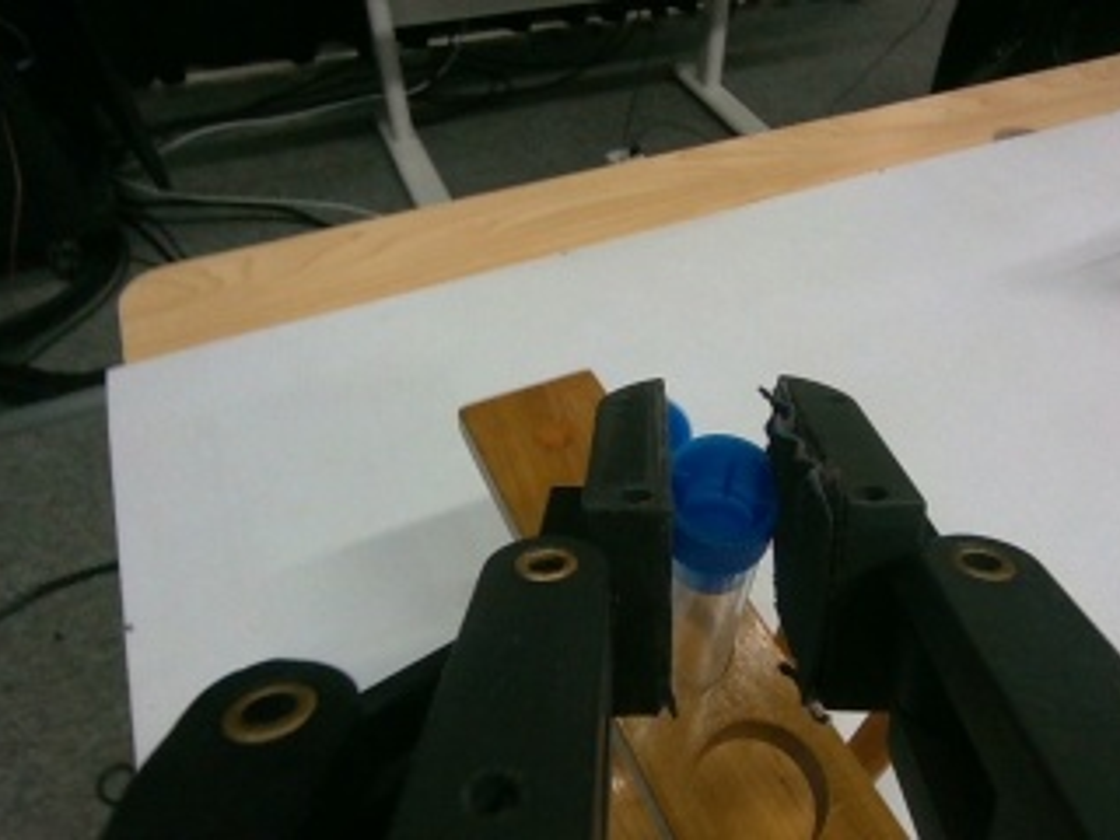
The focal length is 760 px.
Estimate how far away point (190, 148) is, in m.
1.622
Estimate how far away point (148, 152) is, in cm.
128.9
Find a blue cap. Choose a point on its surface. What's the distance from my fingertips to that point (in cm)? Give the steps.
Where the fingertips would meet: pixel (712, 471), depth ≈ 11.4 cm
Blue cap: pixel (722, 463), depth ≈ 9.8 cm
Ahead = object depth − fingertip depth = 9.8 − 11.4 = -1.6 cm
Right of the fingertips ≈ 0.0 cm
Down from the fingertips ≈ -0.2 cm
Distance = √(ahead² + right² + down²) = √((-1.6)² + 0.0² + (-0.2)²) = 1.6 cm
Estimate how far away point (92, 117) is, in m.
1.243
